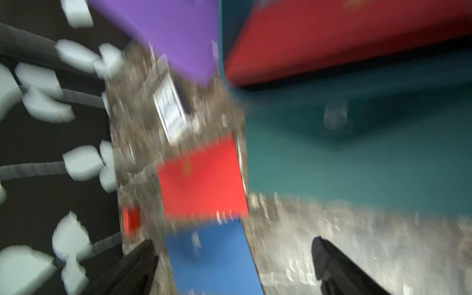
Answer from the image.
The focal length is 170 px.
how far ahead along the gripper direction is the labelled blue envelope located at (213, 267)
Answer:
10.9 cm
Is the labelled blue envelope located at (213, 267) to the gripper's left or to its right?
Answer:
left
